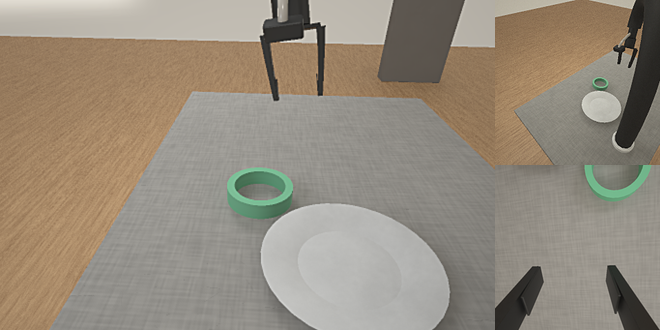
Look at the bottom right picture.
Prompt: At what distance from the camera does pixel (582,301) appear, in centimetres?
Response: 23.9

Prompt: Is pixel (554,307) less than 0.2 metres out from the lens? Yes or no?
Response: No.

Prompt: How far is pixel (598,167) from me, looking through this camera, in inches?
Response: 7.5

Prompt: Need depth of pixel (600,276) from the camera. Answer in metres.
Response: 0.220

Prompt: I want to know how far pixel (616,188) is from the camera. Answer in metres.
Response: 0.188

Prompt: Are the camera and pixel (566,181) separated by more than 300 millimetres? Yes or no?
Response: No.

